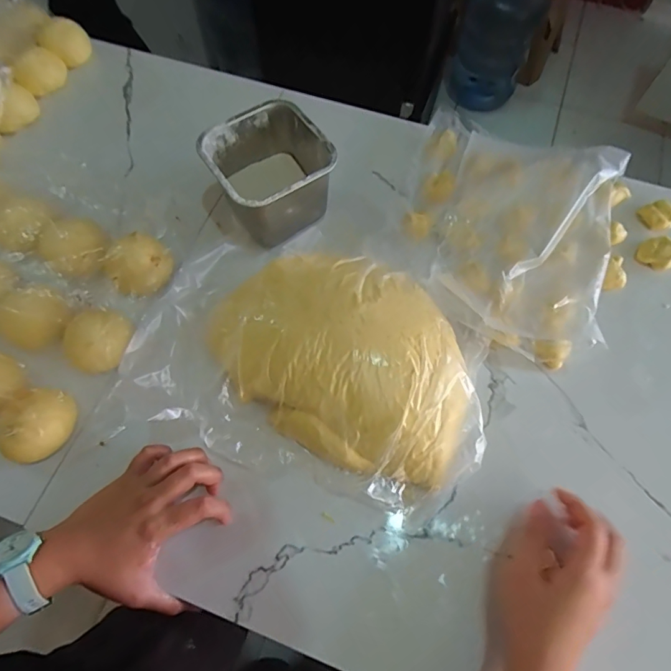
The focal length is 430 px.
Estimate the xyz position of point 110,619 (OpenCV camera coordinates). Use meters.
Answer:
(-0.268, 0.338, 0.515)

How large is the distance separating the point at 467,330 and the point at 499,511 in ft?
0.54

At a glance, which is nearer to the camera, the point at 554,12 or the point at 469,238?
the point at 469,238

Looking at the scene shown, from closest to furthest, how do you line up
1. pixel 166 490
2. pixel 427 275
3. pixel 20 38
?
pixel 166 490
pixel 427 275
pixel 20 38

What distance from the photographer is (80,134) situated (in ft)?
1.84

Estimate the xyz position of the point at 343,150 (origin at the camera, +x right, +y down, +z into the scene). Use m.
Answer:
(0.010, -0.229, 0.535)

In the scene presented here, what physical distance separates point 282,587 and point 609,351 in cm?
38.7

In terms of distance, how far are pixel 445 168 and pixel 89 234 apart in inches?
16.04

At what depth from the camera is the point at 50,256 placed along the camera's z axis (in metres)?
0.46

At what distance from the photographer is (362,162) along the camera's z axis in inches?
20.78

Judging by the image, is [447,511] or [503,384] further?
[503,384]

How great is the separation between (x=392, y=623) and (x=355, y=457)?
0.447 ft

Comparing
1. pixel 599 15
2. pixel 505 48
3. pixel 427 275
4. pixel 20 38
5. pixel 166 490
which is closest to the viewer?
pixel 166 490

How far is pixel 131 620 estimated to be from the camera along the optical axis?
20.14 inches

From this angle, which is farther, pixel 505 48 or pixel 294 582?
pixel 505 48

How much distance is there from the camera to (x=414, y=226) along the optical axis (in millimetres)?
483

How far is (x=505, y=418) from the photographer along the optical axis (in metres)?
0.42

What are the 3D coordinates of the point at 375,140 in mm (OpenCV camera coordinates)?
(51, -246, 546)

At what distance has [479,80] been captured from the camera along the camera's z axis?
1.58m

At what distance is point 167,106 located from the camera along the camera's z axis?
2.010ft

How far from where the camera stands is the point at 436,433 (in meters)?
0.37

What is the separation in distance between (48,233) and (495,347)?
19.09 inches

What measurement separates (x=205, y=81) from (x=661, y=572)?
0.77 meters
